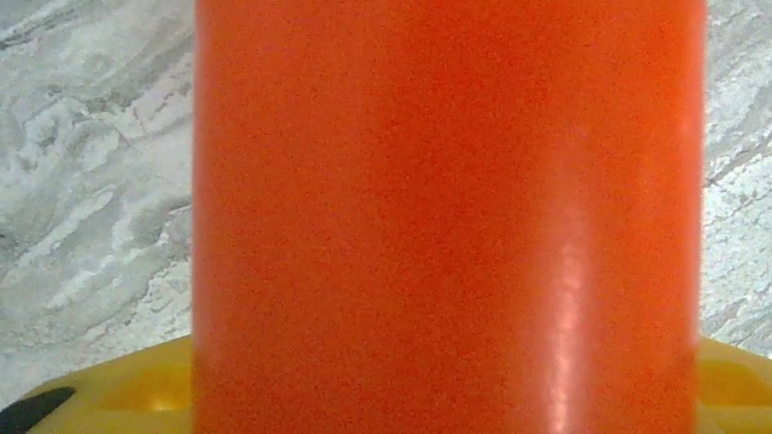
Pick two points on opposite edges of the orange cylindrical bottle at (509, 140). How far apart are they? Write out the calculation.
Actual size ≈ 5.4 cm
Opposite edges: (194, 140), (703, 140)
Size in pixels = 703 - 194 = 509 px
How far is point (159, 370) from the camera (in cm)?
6.8
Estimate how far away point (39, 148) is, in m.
0.101
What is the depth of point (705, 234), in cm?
14.0
